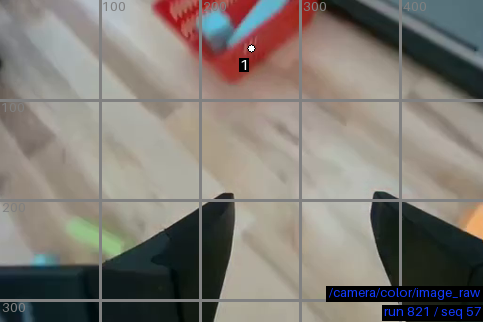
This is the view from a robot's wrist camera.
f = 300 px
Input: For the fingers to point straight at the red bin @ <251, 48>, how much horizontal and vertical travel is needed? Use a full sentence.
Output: To center the red bin @ <251, 48> on the tool axis, the gripper moves 35 mm left and 49 mm up.
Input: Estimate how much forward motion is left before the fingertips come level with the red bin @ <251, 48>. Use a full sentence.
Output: Only counting the approach direction, the red bin @ <251, 48> is forward of the fingertip plane by 226 mm.
